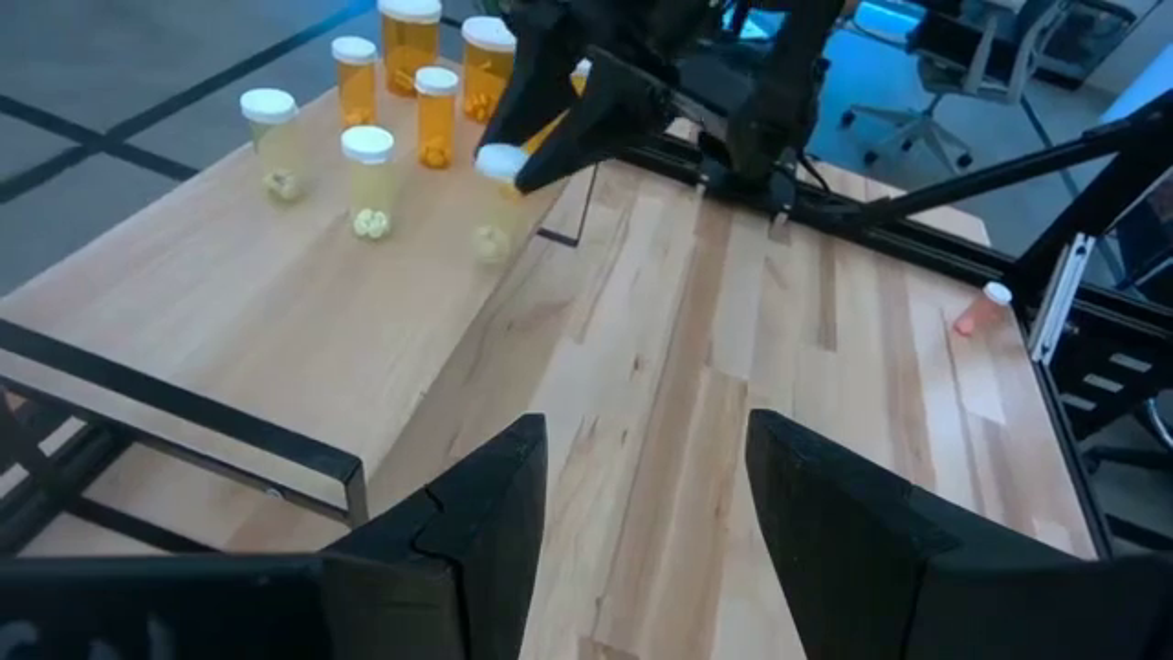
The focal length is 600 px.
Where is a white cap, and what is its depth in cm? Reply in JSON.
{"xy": [266, 103], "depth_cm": 31.9}
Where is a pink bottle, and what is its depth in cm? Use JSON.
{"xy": [992, 303], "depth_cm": 63.9}
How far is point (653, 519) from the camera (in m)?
0.432
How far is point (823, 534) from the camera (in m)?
0.077
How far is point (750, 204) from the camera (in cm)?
74.6
